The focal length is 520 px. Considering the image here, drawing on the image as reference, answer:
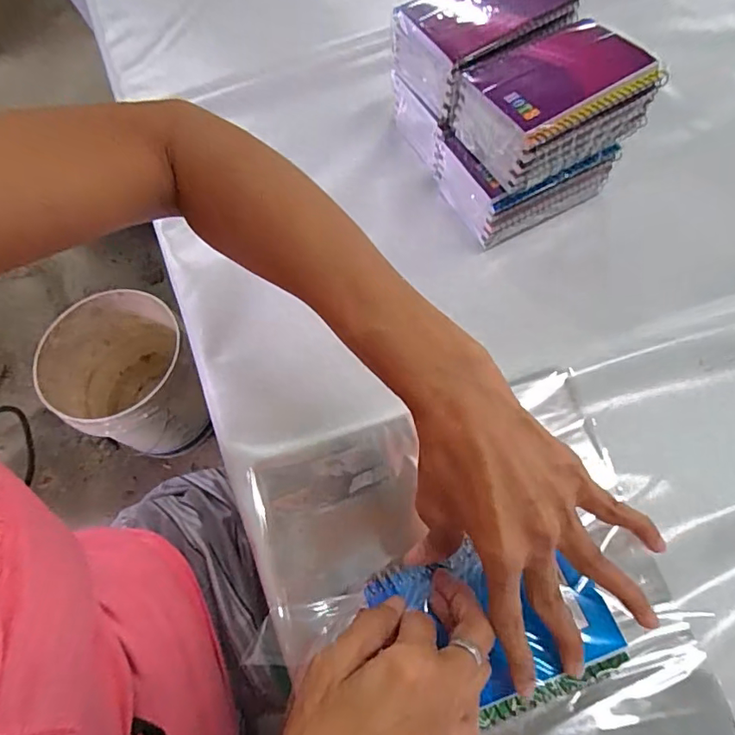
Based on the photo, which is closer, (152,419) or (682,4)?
(682,4)

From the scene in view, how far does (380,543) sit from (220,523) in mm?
215

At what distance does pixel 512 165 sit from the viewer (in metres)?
0.412

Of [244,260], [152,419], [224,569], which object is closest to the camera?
[244,260]

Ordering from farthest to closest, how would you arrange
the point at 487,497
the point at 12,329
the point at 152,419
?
the point at 12,329 > the point at 152,419 > the point at 487,497

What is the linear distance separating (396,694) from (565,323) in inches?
12.83

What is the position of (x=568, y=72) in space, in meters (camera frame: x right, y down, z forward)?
(0.154, -0.226, 0.396)

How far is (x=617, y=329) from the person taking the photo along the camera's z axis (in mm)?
433

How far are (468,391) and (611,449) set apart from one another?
0.653ft

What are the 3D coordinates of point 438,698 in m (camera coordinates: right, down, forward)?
(0.032, 0.147, 0.230)

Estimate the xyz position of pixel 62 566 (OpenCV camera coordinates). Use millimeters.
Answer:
(-158, 103, 268)

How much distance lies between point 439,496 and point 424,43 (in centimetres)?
38.6

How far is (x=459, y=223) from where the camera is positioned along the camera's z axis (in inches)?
19.49

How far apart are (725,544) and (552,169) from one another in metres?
0.308

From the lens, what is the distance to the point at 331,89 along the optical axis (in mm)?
578

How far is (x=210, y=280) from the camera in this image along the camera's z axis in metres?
0.509

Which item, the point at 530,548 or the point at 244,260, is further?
the point at 244,260

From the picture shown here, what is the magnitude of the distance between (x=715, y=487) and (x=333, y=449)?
0.283 meters

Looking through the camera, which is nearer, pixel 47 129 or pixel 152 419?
pixel 47 129

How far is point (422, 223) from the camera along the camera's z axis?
0.514 metres

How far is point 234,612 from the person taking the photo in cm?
49.2

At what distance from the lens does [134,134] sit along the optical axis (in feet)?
0.916

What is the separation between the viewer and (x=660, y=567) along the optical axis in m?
0.354
